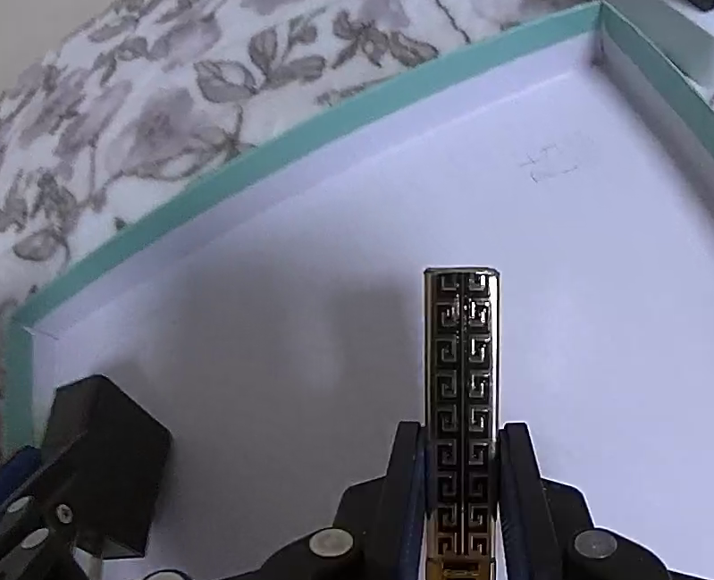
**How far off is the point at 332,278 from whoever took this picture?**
Looks like 19.5 centimetres.

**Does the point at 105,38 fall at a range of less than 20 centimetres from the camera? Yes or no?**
No.

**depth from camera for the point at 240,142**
It's about 24.3 centimetres away.

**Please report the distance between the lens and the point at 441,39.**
Depth: 22.6 centimetres.

